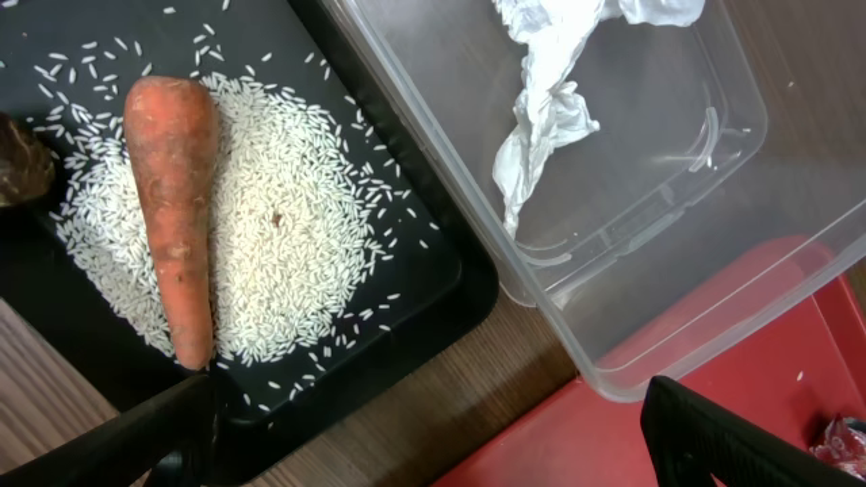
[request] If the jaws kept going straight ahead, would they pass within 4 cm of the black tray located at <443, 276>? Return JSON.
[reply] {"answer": false}
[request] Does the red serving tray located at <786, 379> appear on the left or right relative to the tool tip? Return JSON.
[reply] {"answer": "right"}
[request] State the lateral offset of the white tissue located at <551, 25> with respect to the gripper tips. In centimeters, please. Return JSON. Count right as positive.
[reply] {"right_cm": 6}
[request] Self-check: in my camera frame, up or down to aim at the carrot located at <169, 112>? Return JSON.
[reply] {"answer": "up"}
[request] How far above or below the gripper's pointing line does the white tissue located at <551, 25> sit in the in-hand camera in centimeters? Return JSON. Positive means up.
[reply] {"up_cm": 7}
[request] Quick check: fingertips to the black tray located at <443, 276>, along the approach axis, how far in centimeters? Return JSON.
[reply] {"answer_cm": 15}
